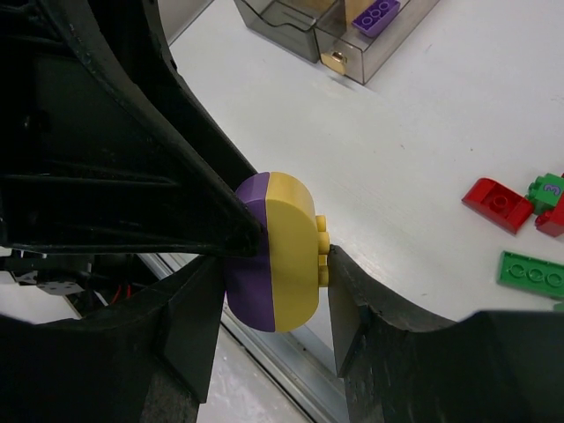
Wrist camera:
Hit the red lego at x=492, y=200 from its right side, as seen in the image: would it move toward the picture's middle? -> Yes.
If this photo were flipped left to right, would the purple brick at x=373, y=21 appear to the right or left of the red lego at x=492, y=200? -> Right.
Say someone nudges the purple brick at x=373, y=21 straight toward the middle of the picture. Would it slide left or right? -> Left.
